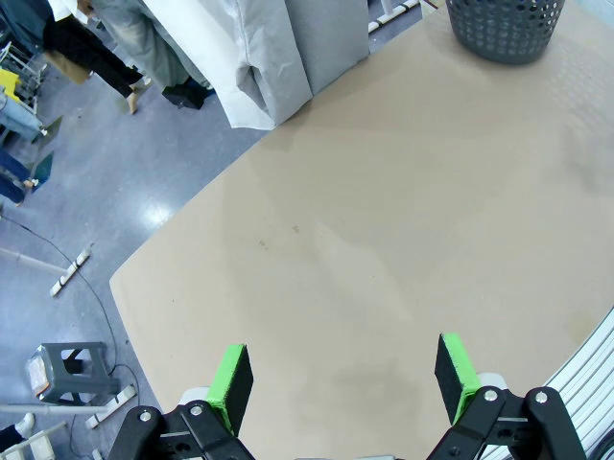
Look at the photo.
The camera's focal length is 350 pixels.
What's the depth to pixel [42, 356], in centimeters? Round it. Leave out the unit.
126
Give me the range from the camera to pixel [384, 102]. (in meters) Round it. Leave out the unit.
0.54
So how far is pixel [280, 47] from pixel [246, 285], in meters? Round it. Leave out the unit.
0.36
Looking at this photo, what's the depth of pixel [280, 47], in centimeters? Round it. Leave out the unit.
45
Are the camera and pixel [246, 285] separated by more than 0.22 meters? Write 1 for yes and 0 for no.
1
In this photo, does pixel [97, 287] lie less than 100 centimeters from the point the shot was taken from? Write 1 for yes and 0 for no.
0
